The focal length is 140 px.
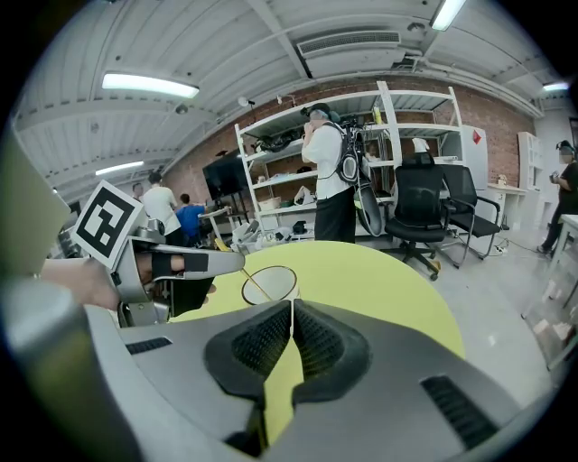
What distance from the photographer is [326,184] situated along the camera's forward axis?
1118 mm

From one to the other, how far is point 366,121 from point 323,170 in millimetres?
1774

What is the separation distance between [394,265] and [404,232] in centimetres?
101.0

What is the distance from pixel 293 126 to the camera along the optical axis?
6.822ft

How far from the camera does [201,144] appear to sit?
2.984 meters

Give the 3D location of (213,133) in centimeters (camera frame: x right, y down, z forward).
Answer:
(-197.8, -251.5, 271.8)

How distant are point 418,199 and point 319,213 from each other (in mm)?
1151

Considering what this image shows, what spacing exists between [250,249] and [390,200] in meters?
2.115

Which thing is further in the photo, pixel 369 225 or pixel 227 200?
pixel 227 200

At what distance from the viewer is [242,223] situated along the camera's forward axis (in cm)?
323.5

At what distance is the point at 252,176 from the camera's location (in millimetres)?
2745

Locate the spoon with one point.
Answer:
(255,285)

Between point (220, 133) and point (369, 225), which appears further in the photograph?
point (220, 133)

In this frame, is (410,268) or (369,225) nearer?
(410,268)

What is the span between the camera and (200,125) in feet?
8.790

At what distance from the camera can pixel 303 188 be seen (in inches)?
79.24

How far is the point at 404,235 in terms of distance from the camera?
40.75 inches

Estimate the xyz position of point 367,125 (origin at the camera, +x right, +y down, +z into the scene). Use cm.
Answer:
(89.4, -128.9, 128.0)
